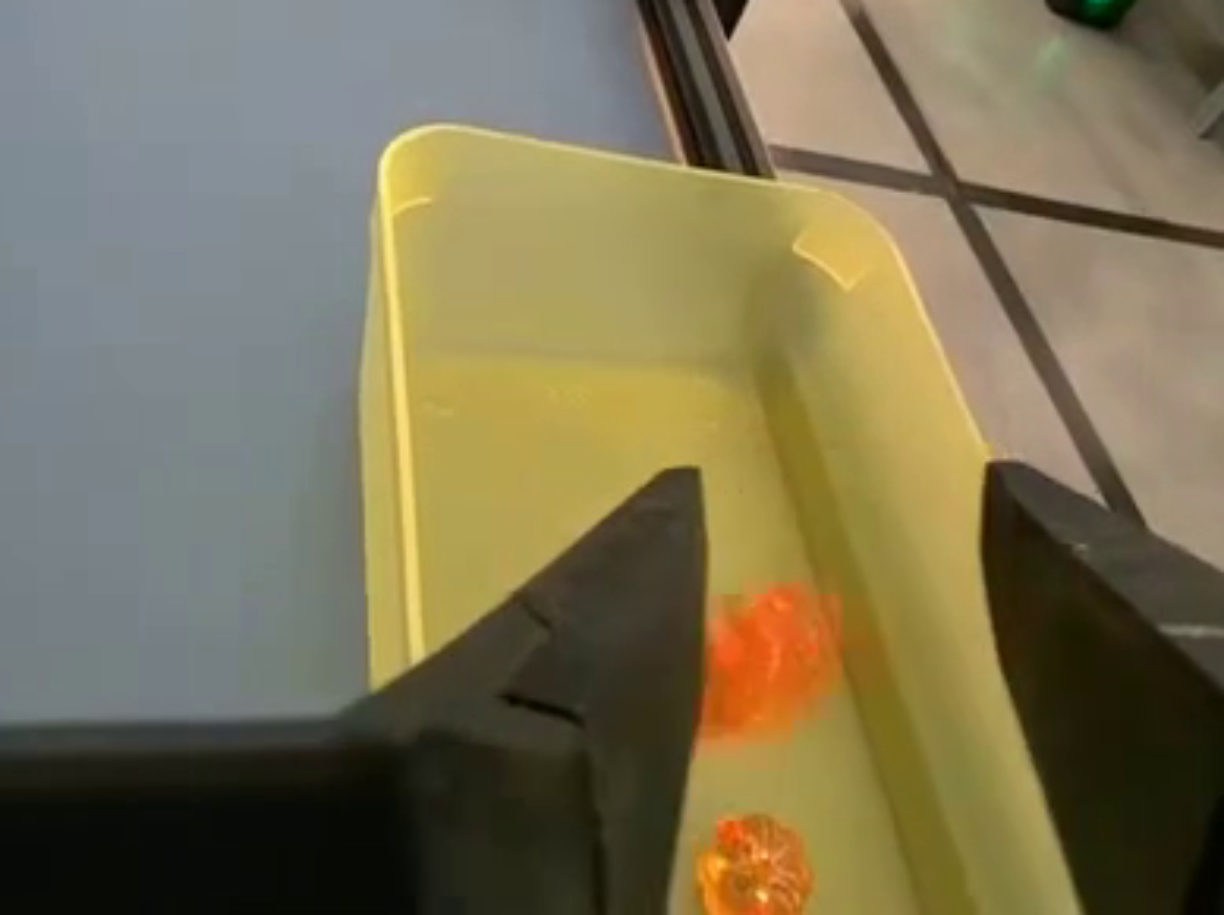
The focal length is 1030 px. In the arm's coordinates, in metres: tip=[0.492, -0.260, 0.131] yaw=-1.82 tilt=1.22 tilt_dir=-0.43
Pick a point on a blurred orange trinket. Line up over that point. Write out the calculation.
Blurred orange trinket: pixel (772, 646)
Where the gripper would land: (495, 906)
Error right in the image ≈ 0.054 m
Error up in the image ≈ 0.062 m
Image right, in the arm's axes = (cos(yaw), sin(yaw)) = (cos(-1.82), sin(-1.82)) = (-0.247, -0.969)
Image up, in the arm's axes = (-sin(yaw), cos(yaw)) = (0.969, -0.247)
Move = error right × image right + error up × image up = 0.054 × (-0.247, -0.969) + 0.062 × (0.969, -0.247) = (0.047, -0.068) m
Goal = tip + move = (0.492, -0.260) + (0.047, -0.068) = (0.539, -0.328) m
Distance to move = √(0.047² + (-0.068)²) = 0.083 m
Lined up already (within 0.02 m)? 0.083 ≥ 0.02, so no
